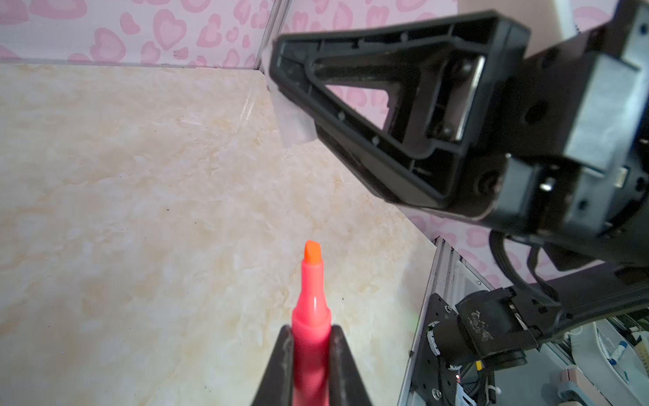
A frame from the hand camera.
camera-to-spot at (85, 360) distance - 8 in
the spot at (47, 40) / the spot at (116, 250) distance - 15 in
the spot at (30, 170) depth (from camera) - 10 in
